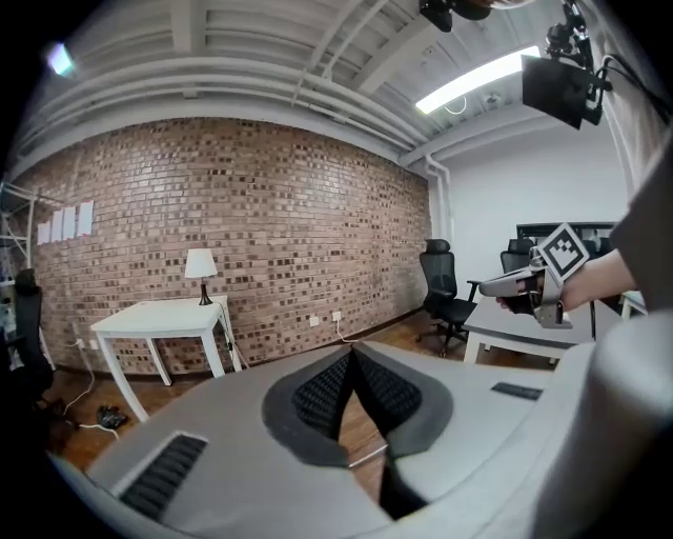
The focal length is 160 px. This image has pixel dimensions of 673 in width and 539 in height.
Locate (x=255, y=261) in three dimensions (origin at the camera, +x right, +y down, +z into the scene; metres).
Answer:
(-0.703, -0.024, 1.158)

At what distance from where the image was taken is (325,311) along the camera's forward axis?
149.9 cm

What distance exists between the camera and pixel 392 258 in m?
1.973

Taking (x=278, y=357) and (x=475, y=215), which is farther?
(x=475, y=215)

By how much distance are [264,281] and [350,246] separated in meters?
0.888

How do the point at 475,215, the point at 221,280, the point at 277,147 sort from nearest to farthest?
the point at 221,280
the point at 277,147
the point at 475,215

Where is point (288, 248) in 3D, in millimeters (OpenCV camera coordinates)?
(-469, -133, 1298)

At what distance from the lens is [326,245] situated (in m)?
1.482

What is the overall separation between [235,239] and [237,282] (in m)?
0.332

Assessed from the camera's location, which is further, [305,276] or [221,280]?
[305,276]

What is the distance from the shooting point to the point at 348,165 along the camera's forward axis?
1559mm

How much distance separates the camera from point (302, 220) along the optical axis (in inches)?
52.86

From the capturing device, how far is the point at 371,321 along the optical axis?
181.5 cm

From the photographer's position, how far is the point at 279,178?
1203mm

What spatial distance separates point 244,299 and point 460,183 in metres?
2.995

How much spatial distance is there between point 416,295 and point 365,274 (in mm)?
1102

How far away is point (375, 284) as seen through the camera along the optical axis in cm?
183.2

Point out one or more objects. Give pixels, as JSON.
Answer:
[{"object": "handle", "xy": [365, 455]}]
